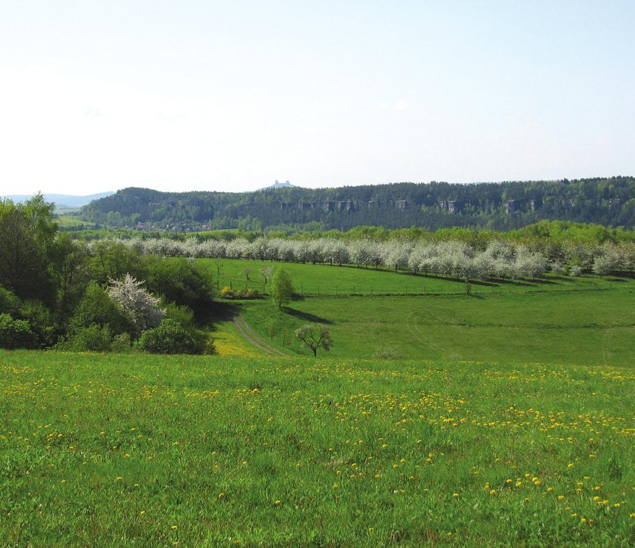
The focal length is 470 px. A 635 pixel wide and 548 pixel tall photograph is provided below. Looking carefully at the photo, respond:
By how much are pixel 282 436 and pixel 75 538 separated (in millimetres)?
5450

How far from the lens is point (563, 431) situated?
12367mm

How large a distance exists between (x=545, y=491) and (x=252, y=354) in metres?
51.3

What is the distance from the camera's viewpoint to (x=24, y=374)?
19781 millimetres

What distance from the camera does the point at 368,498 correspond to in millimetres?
8836

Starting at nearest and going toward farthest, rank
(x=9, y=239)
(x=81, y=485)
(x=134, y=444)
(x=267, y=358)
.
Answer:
(x=81, y=485) → (x=134, y=444) → (x=267, y=358) → (x=9, y=239)

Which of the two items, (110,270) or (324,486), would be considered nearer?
(324,486)

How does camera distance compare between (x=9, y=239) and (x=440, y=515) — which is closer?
(x=440, y=515)

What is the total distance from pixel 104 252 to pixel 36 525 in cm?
7151

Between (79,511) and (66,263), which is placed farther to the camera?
(66,263)

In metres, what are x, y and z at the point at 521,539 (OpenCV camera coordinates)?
(3.29, 4.27, 7.53)

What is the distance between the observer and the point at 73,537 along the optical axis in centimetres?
743

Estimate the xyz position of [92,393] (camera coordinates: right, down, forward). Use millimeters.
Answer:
(-7972, 4223, 16547)

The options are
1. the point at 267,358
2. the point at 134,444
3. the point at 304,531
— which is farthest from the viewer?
the point at 267,358

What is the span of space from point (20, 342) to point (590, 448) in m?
32.3

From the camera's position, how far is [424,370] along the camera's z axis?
2244cm

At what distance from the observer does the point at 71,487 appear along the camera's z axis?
9156mm

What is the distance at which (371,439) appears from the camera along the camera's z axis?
11695 mm

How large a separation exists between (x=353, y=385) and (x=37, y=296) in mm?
43279

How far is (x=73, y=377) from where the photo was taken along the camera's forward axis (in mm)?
19531

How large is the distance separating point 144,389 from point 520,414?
12.9 metres

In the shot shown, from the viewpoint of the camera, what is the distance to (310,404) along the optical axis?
14953 millimetres

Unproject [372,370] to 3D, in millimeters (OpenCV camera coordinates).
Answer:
(2627, 4626, 22531)
